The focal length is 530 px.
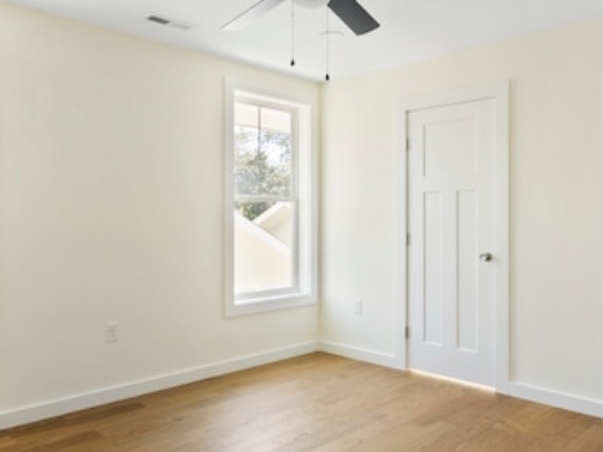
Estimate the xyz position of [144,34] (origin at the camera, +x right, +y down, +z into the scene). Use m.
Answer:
(-1.09, -1.31, 3.59)

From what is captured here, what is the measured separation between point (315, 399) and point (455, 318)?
127cm

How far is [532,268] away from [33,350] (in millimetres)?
3271

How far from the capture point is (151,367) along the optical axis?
372cm

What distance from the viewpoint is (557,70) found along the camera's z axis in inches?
141

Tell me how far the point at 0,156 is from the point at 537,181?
341cm

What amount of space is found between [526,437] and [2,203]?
129 inches

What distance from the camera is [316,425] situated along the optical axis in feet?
10.4

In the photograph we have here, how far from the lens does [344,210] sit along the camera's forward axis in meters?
4.80

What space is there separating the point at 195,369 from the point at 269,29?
98.0 inches

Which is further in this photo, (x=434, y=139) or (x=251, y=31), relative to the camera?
(x=434, y=139)

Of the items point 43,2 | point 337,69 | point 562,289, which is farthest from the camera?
point 337,69

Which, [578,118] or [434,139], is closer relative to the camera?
[578,118]

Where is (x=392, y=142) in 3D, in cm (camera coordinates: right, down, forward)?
(73, -69, 445)

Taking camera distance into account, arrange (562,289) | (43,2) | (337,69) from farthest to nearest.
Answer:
(337,69) → (562,289) → (43,2)

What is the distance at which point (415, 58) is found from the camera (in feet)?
13.8

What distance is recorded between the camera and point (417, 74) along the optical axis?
4.27 m

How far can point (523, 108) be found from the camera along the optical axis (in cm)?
375

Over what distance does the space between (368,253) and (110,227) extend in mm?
2192

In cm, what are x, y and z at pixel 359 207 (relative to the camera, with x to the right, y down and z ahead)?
(50, -16, 469)

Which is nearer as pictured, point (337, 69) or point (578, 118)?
point (578, 118)

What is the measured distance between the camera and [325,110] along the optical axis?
4.95 m

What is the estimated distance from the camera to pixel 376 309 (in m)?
4.59
